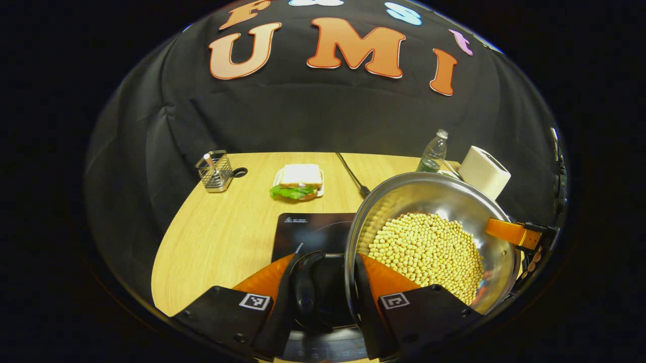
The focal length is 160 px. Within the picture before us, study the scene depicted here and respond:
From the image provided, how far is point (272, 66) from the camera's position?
378mm

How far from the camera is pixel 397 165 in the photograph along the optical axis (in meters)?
0.579

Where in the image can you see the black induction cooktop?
[308, 229]

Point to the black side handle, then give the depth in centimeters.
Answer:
(306, 287), 9.3 centimeters

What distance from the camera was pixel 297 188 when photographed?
0.383 meters

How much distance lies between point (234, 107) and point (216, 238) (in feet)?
1.704

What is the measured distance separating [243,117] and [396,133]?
0.601 meters

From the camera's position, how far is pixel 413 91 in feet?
1.392

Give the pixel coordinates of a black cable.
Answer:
[352, 174]

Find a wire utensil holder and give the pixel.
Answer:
[215, 171]

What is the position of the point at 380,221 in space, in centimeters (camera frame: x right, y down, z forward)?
(7.2, 5.2, 18.5)

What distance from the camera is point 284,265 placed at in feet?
0.370

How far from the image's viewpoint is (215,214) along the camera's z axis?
12.75 inches

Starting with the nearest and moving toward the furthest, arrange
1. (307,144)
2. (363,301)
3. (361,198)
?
(363,301), (361,198), (307,144)

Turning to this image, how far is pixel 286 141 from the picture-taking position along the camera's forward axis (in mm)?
602

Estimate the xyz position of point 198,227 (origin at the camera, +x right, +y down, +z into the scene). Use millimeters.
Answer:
(-289, 117, 283)

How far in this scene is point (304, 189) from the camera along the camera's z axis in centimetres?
38.2

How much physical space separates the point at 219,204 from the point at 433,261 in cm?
45.6

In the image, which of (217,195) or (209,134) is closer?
(217,195)

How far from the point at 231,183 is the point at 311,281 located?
1.404ft

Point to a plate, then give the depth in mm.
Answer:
(321,191), 416 mm

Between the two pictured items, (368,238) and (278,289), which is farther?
(368,238)
